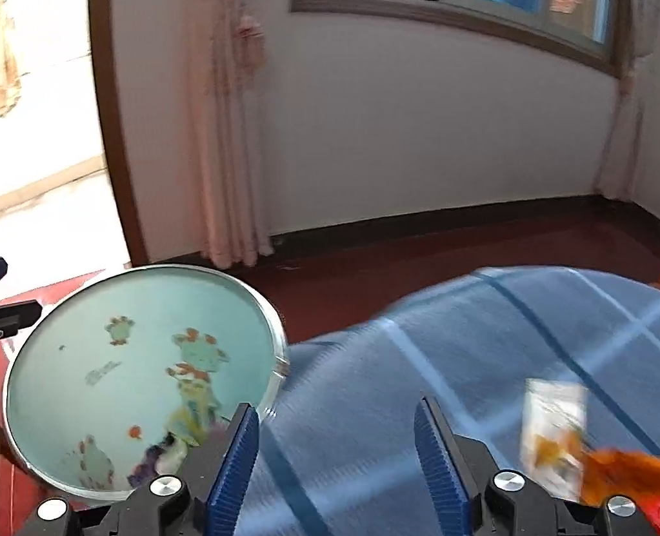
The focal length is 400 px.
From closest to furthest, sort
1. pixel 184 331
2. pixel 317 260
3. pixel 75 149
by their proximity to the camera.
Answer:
pixel 184 331
pixel 317 260
pixel 75 149

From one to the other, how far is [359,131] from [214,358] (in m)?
1.09

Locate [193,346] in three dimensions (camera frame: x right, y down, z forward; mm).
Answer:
(-136, 76, 374)

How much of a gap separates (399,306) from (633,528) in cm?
23.6

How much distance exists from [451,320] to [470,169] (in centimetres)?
147.1

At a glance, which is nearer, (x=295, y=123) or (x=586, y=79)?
(x=295, y=123)

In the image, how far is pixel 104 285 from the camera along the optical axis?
31.8cm

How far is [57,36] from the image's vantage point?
1749 millimetres

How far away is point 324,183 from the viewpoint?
135.1 centimetres

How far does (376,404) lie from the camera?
8.25 inches

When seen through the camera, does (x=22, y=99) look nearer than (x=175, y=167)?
No

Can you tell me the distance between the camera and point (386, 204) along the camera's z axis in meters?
1.50

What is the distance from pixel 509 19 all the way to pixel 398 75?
640 millimetres

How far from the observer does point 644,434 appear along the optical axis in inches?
7.44

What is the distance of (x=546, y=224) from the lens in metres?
1.87

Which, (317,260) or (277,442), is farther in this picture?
(317,260)

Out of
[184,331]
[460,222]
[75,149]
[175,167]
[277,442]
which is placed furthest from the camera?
[75,149]

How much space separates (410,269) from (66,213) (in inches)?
75.87

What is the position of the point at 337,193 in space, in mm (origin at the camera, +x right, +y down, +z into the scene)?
(25, -262, 1392)

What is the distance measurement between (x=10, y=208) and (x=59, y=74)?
37.95 inches

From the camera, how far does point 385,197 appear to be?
4.865 feet

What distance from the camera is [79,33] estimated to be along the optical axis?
181.6cm

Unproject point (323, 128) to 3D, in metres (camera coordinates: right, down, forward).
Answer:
(-0.021, -0.453, 1.234)
